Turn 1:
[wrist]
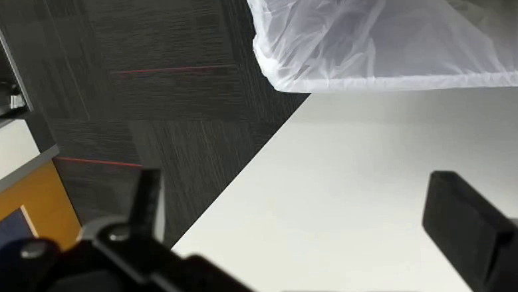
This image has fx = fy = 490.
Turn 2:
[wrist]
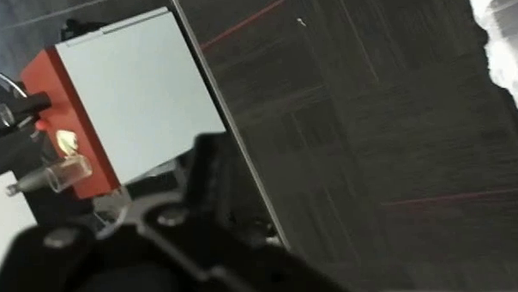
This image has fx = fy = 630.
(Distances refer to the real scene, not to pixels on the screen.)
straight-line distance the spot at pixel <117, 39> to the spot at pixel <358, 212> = 1.21 m
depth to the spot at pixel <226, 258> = 0.10 m
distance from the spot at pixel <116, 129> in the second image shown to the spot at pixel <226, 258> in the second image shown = 2.53 m
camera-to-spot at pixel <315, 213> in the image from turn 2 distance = 2.62 m
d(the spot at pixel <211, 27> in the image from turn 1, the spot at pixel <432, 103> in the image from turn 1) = 0.84 m
